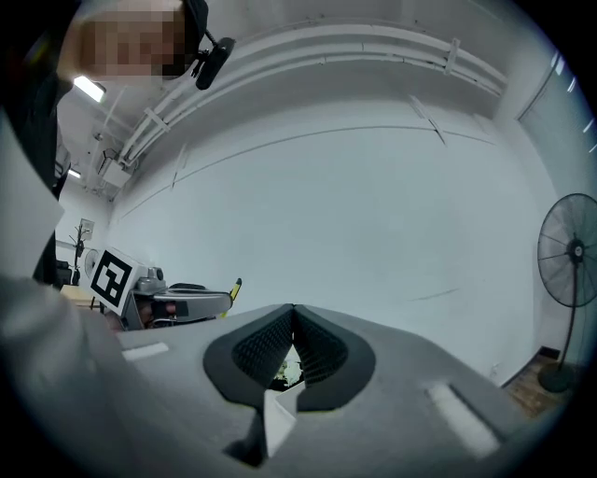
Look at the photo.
The distance from the camera to the point at (379, 137) is 29 inches.
Behind the point at (390, 178), at a greater camera distance, sits the point at (211, 278), by 6 inches.
The segment joining the point at (211, 278) and the point at (347, 274) has a length of 32 inches.
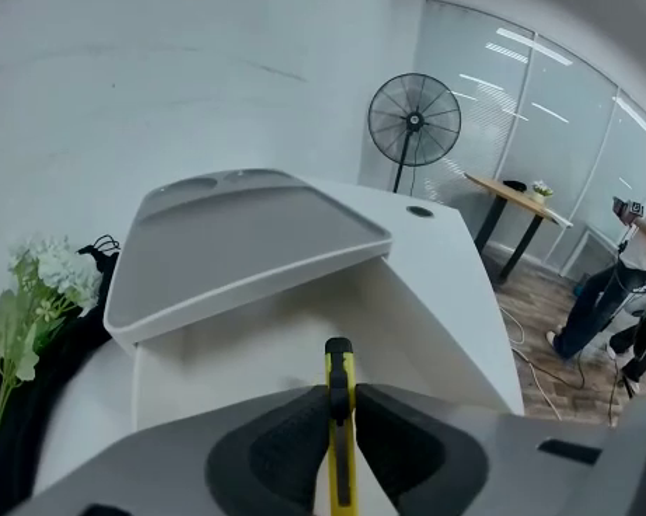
The distance from the camera to the point at (426, 184) is 81 inches.
Behind the point at (310, 220), at a greater camera distance, sits the point at (241, 105), by 12 inches.
The segment joining the point at (241, 105) and the point at (478, 340) has a length of 27 inches.
